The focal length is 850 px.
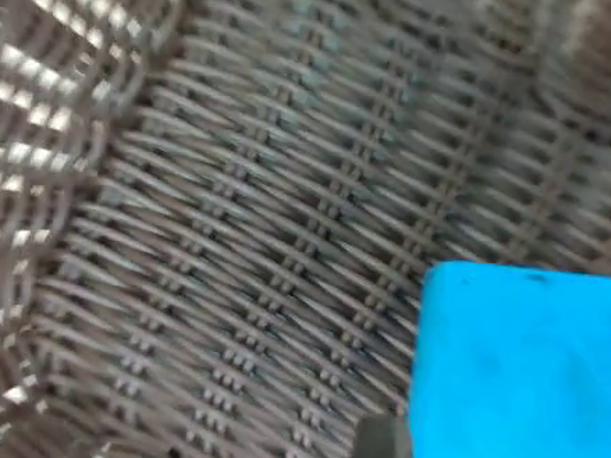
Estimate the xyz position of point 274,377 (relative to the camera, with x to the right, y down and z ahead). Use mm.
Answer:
(-8, 37, 212)

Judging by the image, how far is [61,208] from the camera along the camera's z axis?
213 millimetres

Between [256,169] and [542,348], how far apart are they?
8.7 cm

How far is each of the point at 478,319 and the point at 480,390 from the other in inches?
0.53

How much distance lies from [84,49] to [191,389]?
8.6 centimetres

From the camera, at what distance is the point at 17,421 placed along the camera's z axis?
0.21 meters

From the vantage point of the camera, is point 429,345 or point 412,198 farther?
point 412,198

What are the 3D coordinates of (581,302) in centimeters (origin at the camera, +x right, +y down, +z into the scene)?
(5.2, 1.4, 16.0)

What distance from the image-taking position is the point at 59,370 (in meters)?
0.22

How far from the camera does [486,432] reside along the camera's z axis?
0.524 feet

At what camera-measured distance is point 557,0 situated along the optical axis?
182 millimetres

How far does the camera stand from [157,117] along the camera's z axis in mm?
214

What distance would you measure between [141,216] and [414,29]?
8.2 centimetres

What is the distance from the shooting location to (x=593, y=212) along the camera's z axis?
0.21m

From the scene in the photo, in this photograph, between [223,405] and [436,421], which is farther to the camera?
[223,405]

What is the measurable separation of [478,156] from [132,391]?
4.11 inches

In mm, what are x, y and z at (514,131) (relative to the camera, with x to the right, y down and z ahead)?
(51, -24, 208)

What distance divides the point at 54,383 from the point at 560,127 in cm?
14.2

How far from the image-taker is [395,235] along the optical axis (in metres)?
0.21

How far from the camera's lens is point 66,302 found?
21.5cm

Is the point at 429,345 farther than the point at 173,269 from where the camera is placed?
No
